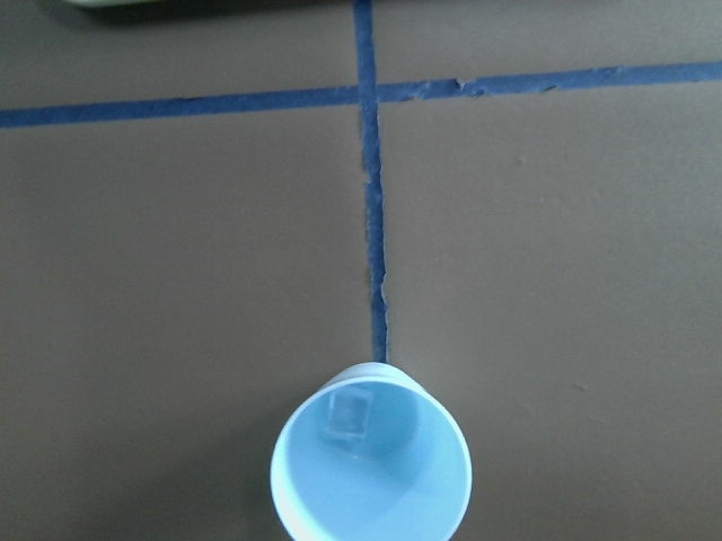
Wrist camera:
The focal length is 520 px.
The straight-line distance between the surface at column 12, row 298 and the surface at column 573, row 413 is 0.311 m.
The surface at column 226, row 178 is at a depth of 0.281 m.
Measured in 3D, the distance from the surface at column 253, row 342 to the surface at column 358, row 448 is 0.080 m.
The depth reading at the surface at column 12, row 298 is 0.284 m.
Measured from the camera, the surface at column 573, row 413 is 0.281 m away.
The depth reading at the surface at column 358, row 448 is 0.280 m.
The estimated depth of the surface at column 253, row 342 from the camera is 0.283 m.
